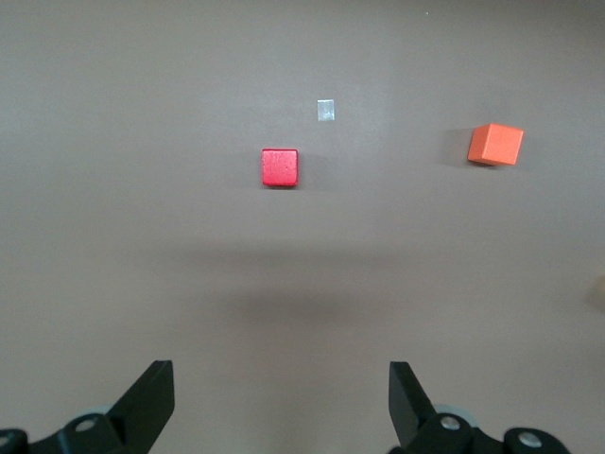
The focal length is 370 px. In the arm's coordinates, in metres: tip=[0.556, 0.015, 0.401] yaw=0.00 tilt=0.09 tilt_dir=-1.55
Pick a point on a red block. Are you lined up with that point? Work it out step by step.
Red block: at (280, 167)
Spot straight below the gripper: (298, 225)
Error right in the picture ≈ -0.021 m
Error up in the picture ≈ 0.088 m
Picture right, in the arm's axes = (cos(yaw), sin(yaw)) = (cos(0.00), sin(0.00)) = (1.000, 0.000)
Picture up, in the arm's axes = (-sin(yaw), cos(yaw)) = (0.000, 1.000)
Move = error right × picture right + error up × picture up = -0.021 × (1.000, 0.000) + 0.088 × (0.000, 1.000) = (-0.021, 0.088) m
New position = tip + move = (0.556, 0.015) + (-0.021, 0.088) = (0.535, 0.103) m
Length of the move = √((-0.021)² + 0.088²) = 0.090 m
Lined up (within 0.02 m)? 0.090 ≥ 0.02, so no
